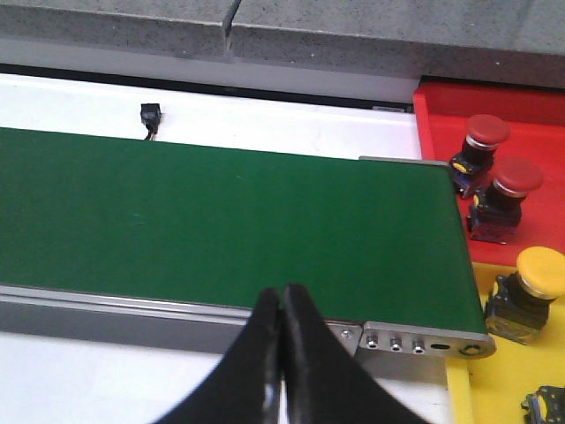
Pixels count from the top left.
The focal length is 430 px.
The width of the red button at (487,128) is 35 mm.
